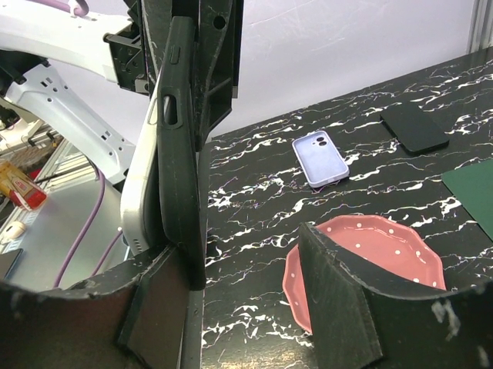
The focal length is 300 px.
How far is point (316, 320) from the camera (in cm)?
10.7
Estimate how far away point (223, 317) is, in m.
0.428
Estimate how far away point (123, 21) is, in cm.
32.5
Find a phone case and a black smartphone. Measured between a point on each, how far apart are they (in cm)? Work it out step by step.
Phone case: at (322, 163), depth ≈ 57.9 cm
Black smartphone: at (413, 127), depth ≈ 56.8 cm
Difference across the image ≈ 18.4 cm
Depth difference = 57.9 - 56.8 = 1.1 cm
Total distance = √(difference across the image² + depth difference²) = √(18.4² + 1.1²) = 18.4 cm
